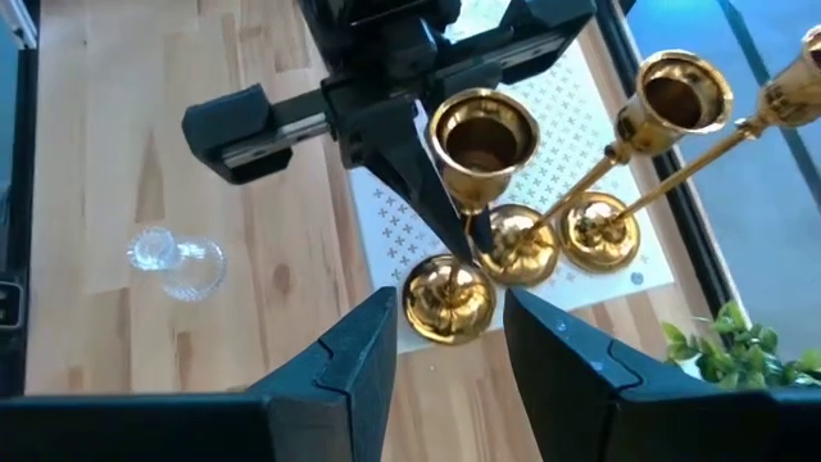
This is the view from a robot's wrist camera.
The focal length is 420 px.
To back away from the small green plant seen at (742,367), should the gripper move toward the right or left side of the image? Answer in JSON.
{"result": "left"}
Were both items moved onto the same ray from the camera without changing their distances, which would be the occluder, the shiny brass candlestick seen at (680,104) or the small green plant seen at (742,367)? Answer in JSON.
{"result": "the shiny brass candlestick"}
In pixel coordinates where y counts downward from the top row, which of the small green plant seen at (742,367) or the shiny brass candlestick seen at (680,104) has the larger y value? Answer in JSON.
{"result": "the small green plant"}
Is there more horizontal room between the small green plant seen at (742,367) and the left edge of the photo than between it and the right edge? Answer in JSON.
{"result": "yes"}
